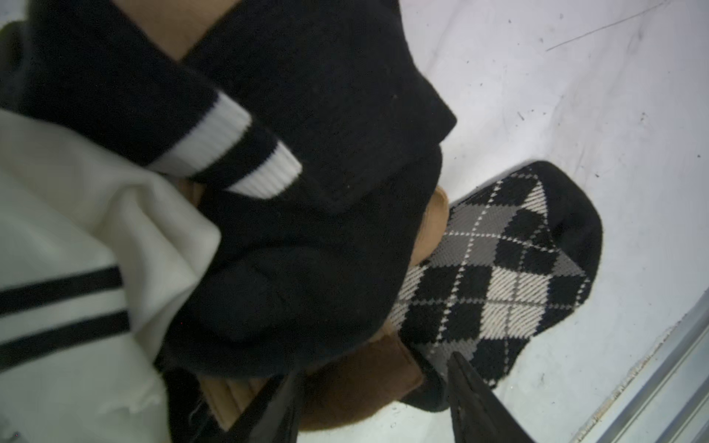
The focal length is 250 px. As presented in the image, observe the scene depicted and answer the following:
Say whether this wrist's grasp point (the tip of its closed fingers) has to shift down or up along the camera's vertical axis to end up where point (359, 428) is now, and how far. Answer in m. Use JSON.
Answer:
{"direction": "down", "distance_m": 0.044}

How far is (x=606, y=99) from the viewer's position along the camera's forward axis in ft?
0.45

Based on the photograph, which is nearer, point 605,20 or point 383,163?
point 383,163

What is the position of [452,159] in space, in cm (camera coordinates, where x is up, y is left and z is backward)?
(3.0, -4.3, -12.6)

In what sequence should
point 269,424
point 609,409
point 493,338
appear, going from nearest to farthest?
point 269,424 → point 493,338 → point 609,409

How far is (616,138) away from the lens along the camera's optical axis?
13.9 cm

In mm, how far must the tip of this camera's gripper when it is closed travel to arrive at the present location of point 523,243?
97

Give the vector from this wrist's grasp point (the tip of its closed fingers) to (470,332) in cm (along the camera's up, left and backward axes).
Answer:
(0.1, -4.9, -2.4)

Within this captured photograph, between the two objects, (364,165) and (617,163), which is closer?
(364,165)

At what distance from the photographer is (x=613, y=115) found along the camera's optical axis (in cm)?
13.8

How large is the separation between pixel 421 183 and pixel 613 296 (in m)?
0.14

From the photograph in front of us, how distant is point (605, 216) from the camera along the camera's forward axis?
5.45 inches

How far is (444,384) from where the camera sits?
7.5cm

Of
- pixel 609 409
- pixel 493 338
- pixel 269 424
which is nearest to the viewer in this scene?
pixel 269 424

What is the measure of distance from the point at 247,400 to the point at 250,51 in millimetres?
90

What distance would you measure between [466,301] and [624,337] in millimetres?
108

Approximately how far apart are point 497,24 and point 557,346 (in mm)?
165

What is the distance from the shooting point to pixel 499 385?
132 millimetres

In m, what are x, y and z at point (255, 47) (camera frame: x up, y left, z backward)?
(0.043, 0.029, -0.065)

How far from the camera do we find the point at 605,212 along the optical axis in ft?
0.46

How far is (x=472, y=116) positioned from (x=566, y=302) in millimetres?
106

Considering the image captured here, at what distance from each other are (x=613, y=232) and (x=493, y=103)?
97 millimetres

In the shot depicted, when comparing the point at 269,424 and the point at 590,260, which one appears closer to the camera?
the point at 269,424

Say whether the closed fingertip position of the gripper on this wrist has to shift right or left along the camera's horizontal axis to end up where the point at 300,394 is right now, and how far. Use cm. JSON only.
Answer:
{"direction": "left", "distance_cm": 2.2}

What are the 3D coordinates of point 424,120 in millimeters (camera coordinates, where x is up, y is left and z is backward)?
(33, -20, -87)

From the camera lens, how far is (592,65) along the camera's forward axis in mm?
136

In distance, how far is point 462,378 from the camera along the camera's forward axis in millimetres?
73
